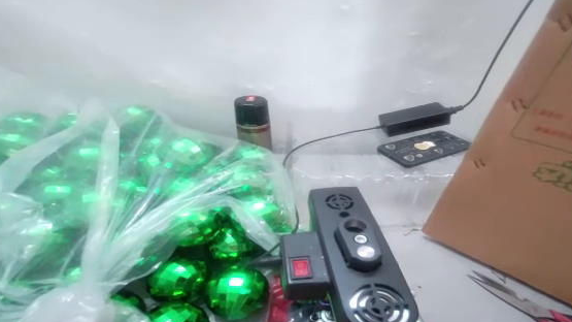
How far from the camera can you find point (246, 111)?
0.581 metres

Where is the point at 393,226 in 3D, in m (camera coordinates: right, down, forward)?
(0.184, 0.149, 0.530)

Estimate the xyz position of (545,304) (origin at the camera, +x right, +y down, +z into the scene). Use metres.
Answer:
(0.346, 0.254, 0.392)

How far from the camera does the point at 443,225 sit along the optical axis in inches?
17.83

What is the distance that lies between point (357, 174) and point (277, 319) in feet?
0.889

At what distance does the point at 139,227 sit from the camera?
1.114 feet

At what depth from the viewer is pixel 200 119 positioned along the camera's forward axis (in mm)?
741

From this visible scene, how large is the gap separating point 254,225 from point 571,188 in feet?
1.160

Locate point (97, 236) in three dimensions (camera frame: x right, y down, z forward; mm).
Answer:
(-182, 98, 326)

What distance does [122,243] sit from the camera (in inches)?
13.17

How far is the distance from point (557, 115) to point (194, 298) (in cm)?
48.2

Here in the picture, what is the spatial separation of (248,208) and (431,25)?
1.829ft

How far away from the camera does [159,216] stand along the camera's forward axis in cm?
36.4

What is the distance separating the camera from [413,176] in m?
0.474

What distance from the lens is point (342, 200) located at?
279 mm

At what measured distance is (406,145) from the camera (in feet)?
1.723
